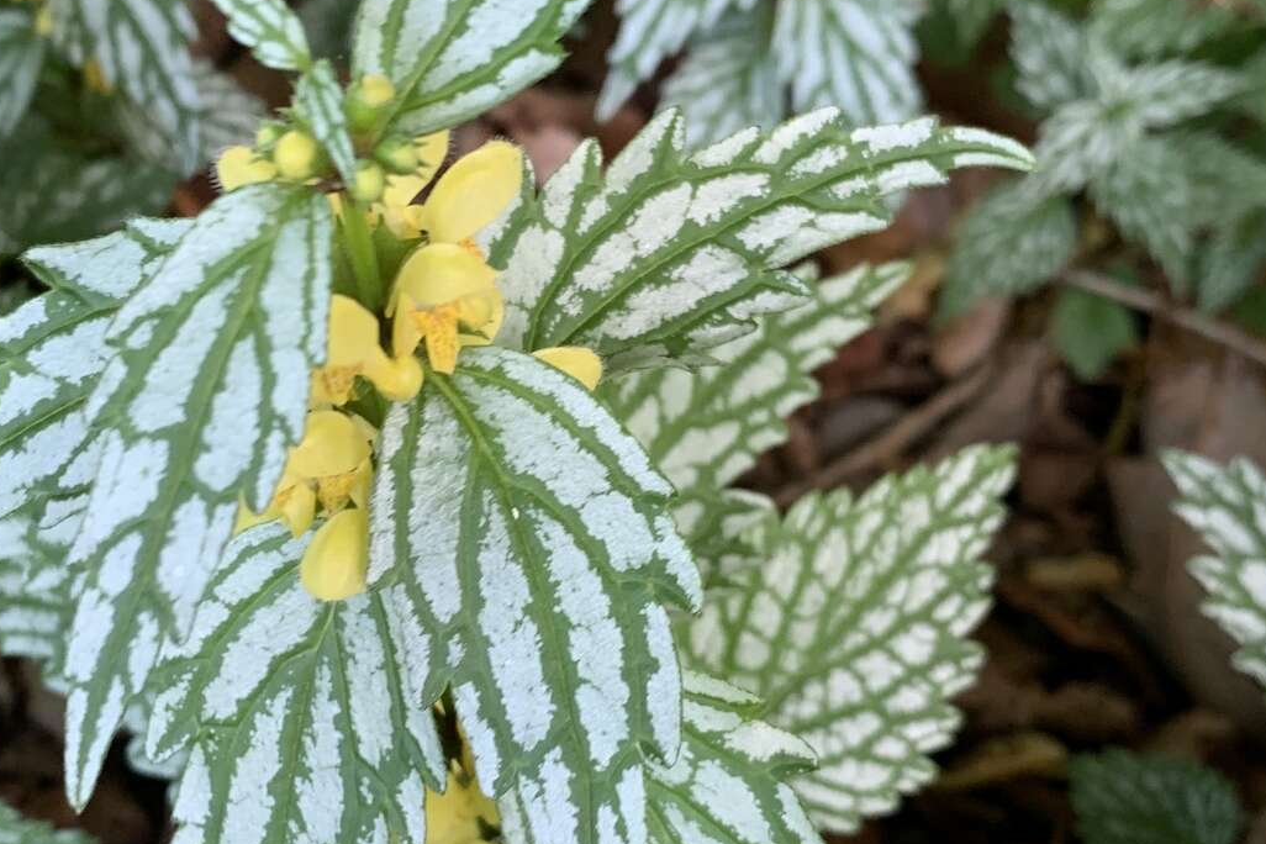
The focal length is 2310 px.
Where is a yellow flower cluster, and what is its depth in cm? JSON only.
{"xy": [390, 323], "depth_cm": 20.4}
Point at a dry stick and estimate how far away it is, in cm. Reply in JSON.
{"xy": [1195, 323], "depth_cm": 42.8}
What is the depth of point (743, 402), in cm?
27.8
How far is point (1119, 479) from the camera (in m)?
0.425
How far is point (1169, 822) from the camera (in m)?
0.358
